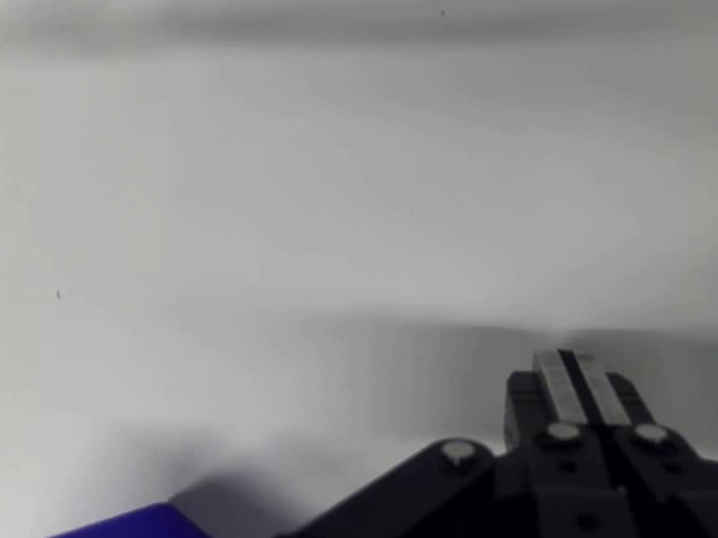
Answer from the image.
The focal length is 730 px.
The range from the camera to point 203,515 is 18.5cm.
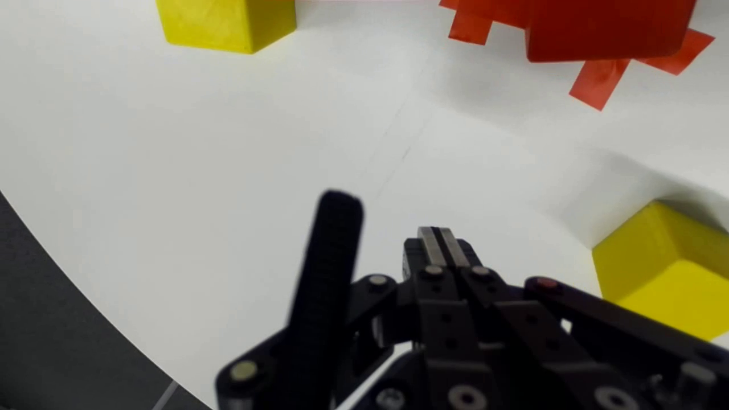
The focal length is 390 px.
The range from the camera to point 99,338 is 249.6cm.
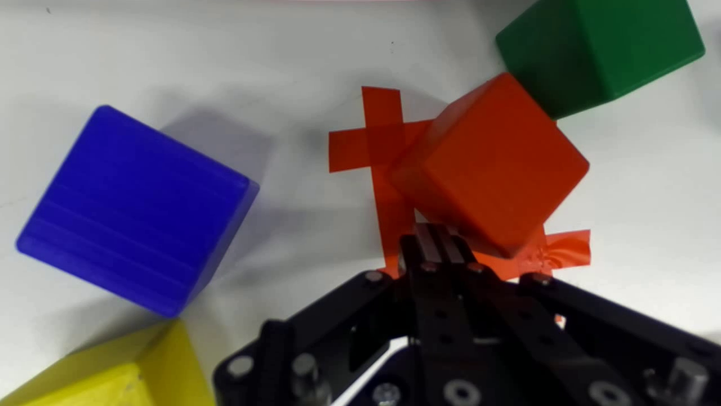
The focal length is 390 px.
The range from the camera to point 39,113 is 15.6cm.
